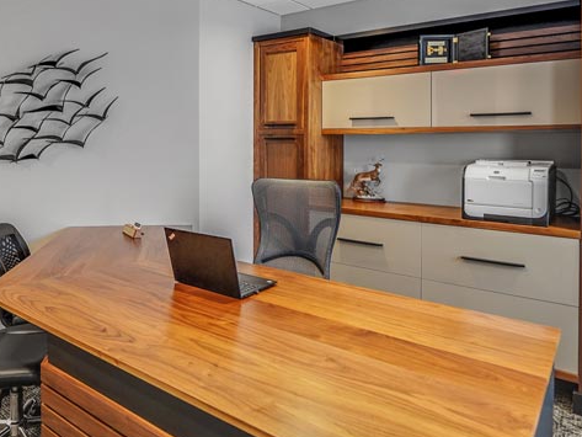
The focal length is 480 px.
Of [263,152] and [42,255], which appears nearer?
[42,255]

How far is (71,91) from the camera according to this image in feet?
10.7

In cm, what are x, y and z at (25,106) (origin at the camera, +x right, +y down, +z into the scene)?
(-191, -80, 319)

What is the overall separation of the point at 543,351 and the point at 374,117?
7.86 feet

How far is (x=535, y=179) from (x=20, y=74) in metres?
3.41

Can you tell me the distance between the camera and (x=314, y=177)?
3.83 metres

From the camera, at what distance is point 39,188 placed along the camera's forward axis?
3.32 m

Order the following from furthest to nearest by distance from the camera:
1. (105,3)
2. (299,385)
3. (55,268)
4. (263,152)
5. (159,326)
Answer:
(263,152)
(105,3)
(55,268)
(159,326)
(299,385)

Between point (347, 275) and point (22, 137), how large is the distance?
100 inches

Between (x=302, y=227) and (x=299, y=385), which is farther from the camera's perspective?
(x=302, y=227)

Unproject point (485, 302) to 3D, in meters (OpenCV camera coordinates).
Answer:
(1.16, 0.47, 3.19)

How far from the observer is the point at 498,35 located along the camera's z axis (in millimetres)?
3224

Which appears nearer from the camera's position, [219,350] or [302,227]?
[219,350]

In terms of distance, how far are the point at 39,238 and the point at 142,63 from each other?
1.46 m

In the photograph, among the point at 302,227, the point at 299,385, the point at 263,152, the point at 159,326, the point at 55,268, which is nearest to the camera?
the point at 299,385

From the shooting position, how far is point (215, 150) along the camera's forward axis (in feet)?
11.8

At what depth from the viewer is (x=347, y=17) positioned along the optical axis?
3880 mm

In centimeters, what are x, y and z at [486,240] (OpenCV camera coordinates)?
(116, 10, 312)

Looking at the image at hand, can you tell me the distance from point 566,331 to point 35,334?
9.15 ft

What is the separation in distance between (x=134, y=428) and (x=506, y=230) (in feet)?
7.93

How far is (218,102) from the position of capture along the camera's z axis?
3.57 m

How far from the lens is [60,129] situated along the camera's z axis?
10.8ft

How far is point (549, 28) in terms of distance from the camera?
9.99ft
